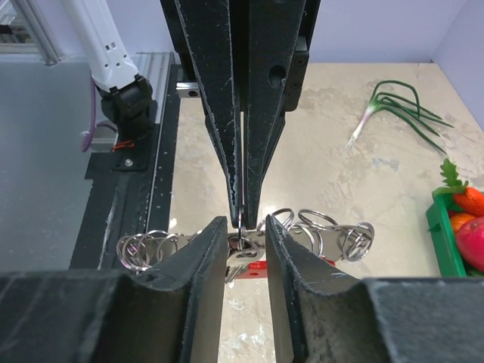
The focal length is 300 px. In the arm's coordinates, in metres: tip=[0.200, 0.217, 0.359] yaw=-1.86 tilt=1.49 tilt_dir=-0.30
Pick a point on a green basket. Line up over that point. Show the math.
Green basket: pixel (451, 264)
Spot straight below the gripper: (243, 242)
Gap right in the picture ≈ 0.327 m
Gap up in the picture ≈ 0.090 m (measured parallel to the ground, though from here the point appears below the landing spot)
Picture right, in the arm's axes = (cos(yaw), sin(yaw)) = (cos(-1.86), sin(-1.86)) = (-0.285, -0.958)
Picture up, in the arm's axes = (-sin(yaw), cos(yaw)) = (0.958, -0.285)
Move = gap right * picture right + gap up * picture up = 0.327 * (-0.285, -0.958) + 0.090 * (0.958, -0.285) = (-0.007, -0.339) m
New position = tip + move = (0.200, 0.217) + (-0.007, -0.339) = (0.193, -0.122) m
Length of the move = sqrt((-0.007)^2 + (-0.339)^2) = 0.339 m
Already lined up (within 0.02 m)? 0.339 >= 0.02, so no
